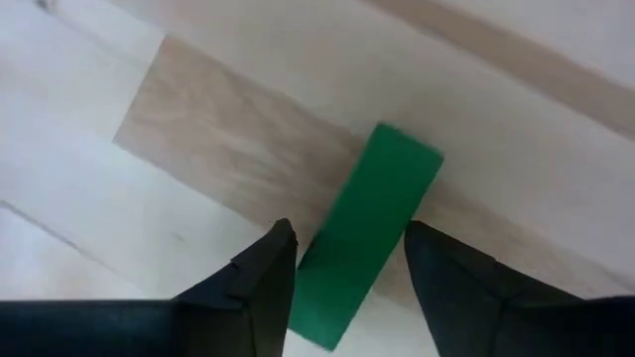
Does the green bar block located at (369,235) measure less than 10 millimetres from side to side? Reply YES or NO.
NO
